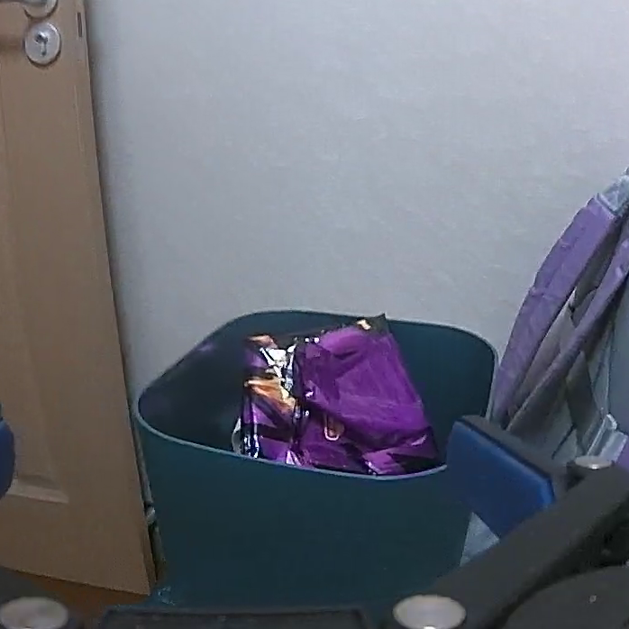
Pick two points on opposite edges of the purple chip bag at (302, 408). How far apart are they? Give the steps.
Real size ≈ 13.7 cm
Edges: (240, 418), (416, 391)
Size in the image = √((416 − 240)² + (418 − 391)²) = 178 px
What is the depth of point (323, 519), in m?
0.347
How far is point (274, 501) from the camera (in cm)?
35.5
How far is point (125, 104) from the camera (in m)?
0.930
